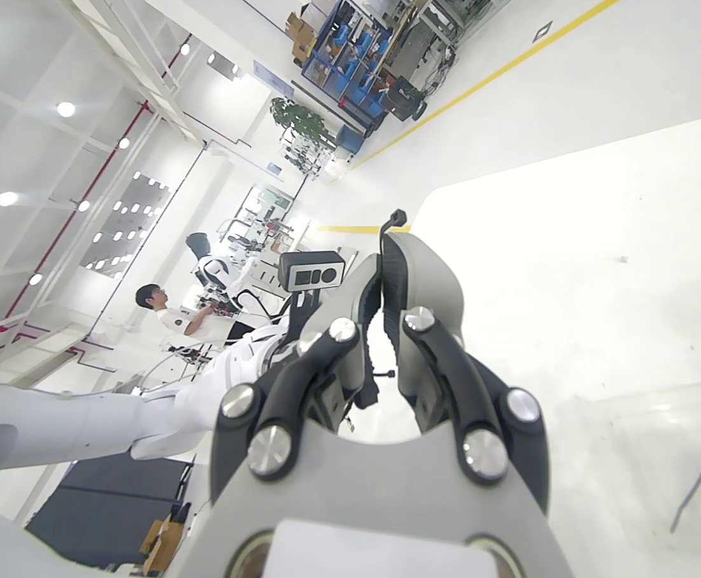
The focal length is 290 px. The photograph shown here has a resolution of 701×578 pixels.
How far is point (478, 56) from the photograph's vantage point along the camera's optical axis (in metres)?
2.334

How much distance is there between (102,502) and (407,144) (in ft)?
18.296

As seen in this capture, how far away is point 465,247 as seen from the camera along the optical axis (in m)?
0.531

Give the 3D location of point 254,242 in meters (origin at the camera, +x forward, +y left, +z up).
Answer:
(6.194, 2.009, 1.042)

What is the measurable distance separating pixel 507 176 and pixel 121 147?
785.2cm

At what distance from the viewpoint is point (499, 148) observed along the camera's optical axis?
158.0cm

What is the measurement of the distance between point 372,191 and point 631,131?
2.687 meters

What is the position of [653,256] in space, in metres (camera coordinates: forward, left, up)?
(0.262, -0.318, 0.034)

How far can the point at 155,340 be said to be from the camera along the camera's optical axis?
677.9 centimetres

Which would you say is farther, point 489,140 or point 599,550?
point 489,140

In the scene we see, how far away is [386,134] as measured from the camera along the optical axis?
392.7 cm

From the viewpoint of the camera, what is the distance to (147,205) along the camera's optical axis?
632.8cm

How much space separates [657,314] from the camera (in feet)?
0.810

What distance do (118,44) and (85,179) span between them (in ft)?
9.420

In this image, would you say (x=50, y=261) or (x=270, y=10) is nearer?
(x=270, y=10)

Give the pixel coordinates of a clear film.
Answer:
(640, 419)

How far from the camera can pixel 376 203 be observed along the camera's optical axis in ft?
10.264
